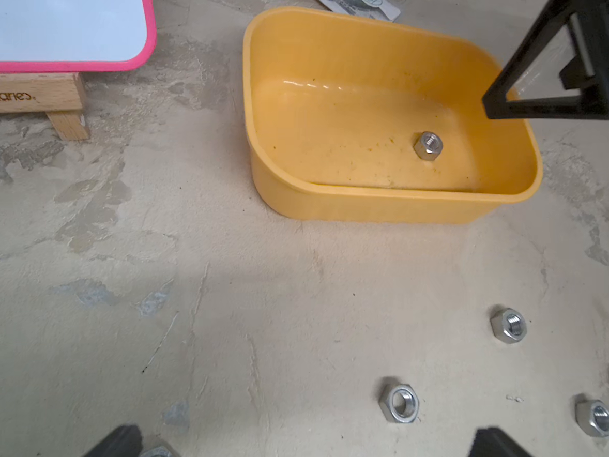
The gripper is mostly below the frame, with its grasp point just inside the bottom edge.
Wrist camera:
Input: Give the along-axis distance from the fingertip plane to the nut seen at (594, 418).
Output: 0.126 m
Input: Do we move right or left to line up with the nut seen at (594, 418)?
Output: right
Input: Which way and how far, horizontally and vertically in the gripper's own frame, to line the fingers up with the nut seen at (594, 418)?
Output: 0.222 m right, then 0.149 m down
